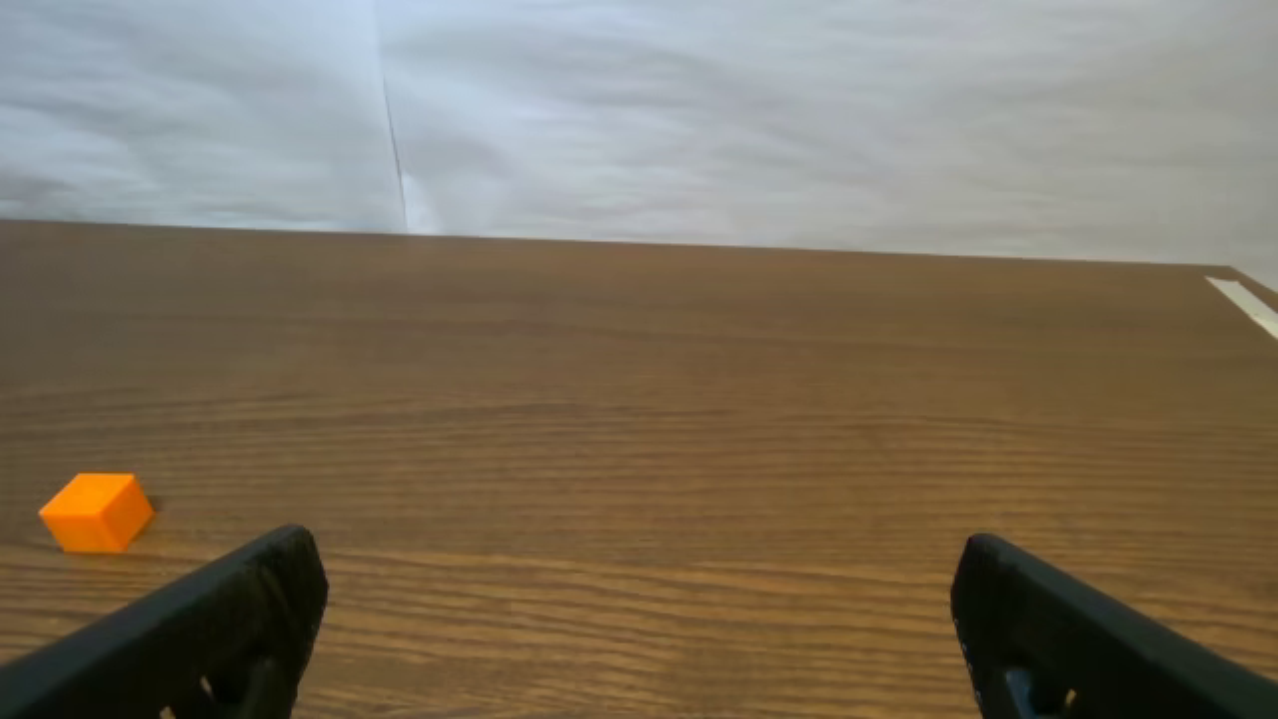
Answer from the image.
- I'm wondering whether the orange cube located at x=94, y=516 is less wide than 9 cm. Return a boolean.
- True
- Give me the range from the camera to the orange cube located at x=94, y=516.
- 28.9 cm.
